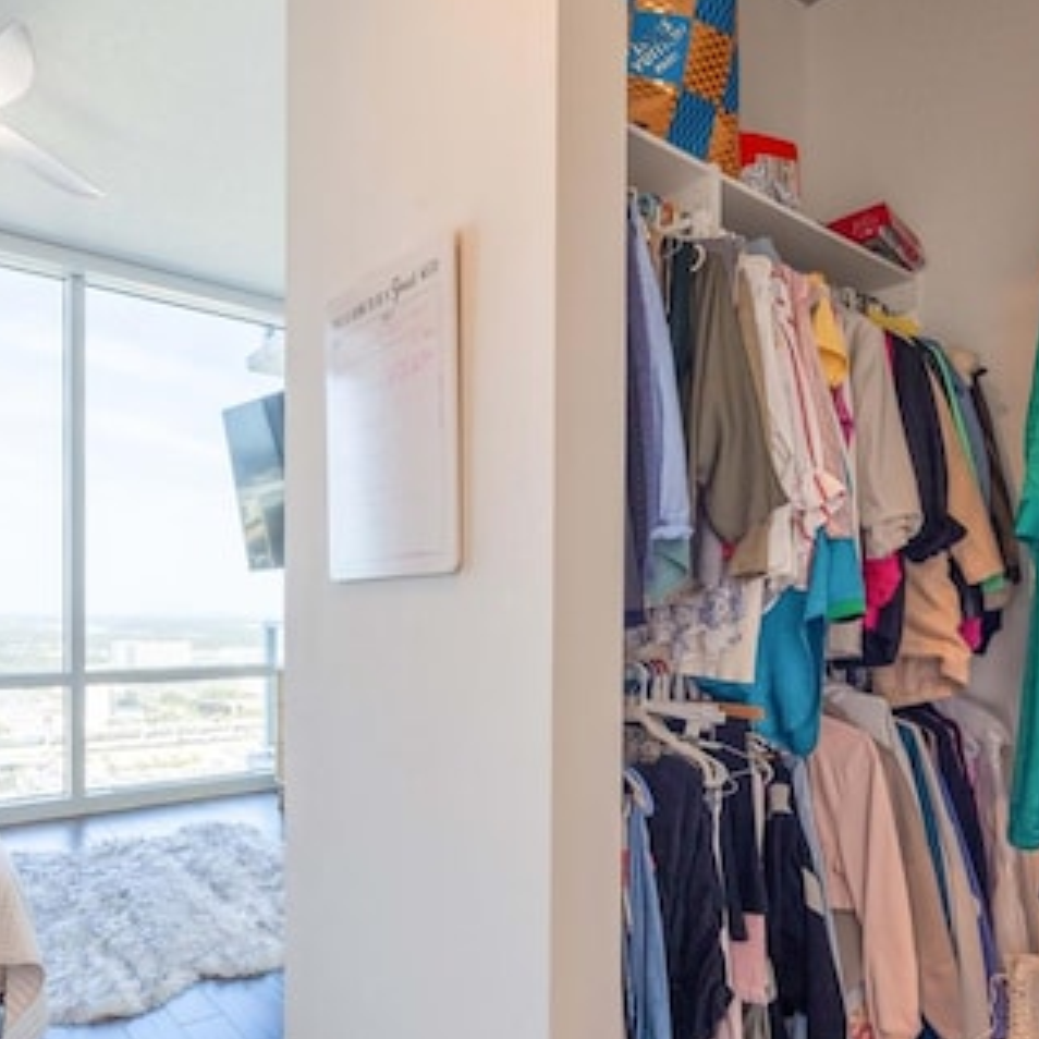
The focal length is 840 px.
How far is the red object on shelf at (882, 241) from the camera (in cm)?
211.1
